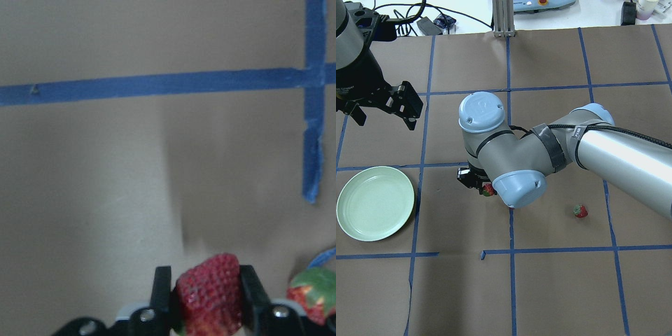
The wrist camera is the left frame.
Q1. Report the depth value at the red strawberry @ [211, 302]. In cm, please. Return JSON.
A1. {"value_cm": 12.7}

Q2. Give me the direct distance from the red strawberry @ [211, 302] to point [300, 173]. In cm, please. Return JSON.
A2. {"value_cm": 7.9}

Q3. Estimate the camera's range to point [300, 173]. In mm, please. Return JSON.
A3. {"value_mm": 162}

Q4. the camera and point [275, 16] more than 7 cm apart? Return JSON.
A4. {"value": true}

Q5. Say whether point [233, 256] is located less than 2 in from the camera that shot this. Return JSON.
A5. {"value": false}

